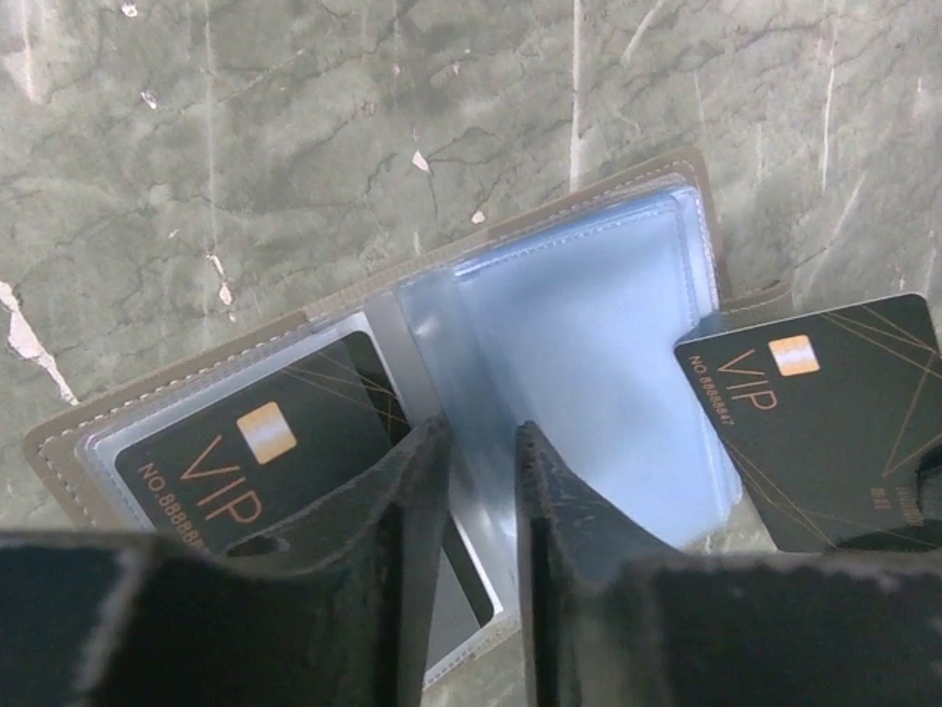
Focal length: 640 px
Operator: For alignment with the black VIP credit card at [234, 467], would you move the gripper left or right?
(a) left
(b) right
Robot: a
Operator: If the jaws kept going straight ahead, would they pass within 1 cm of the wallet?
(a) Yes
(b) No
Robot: b
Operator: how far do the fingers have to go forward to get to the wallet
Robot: 1.6 cm
